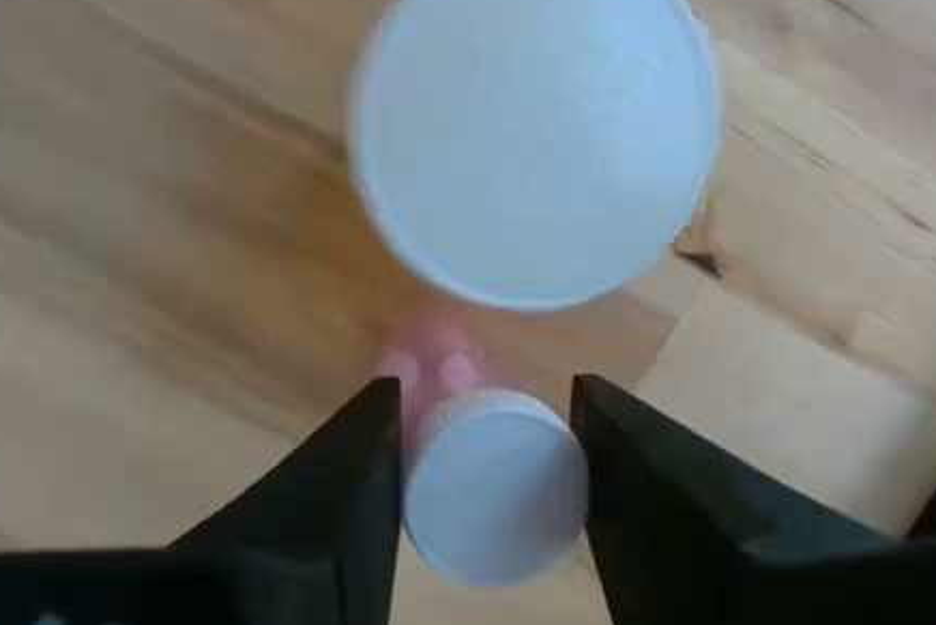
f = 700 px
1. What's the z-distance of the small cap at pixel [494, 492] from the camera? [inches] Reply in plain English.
Measured from the camera, the small cap at pixel [494, 492] is 3.5 inches away.
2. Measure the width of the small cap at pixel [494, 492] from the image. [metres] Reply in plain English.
To grasp the small cap at pixel [494, 492], the gripper must open about 0.024 metres.
